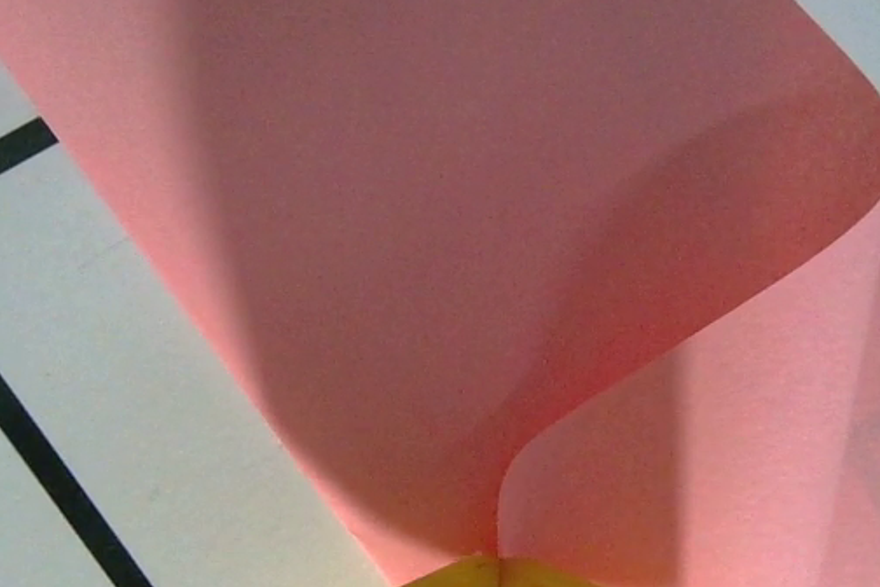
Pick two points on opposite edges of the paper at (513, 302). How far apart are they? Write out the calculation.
True span ≈ 10.3 cm
Opposite edges: (300, 460), (845, 57)
Apparent span = √((845 - 300)² + (460 - 57)²) = 678 px
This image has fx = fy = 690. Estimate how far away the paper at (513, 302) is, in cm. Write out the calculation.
Depth = focal length × true span / apparent span = 690 × 10.3 / 678 = 10.5 cm
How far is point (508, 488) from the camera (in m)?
0.100
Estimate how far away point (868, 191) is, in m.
0.108
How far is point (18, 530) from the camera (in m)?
0.090
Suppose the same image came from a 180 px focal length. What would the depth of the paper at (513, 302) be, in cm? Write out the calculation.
Depth = focal length × true span / apparent span = 180 × 10.3 / 678 = 2.7 cm
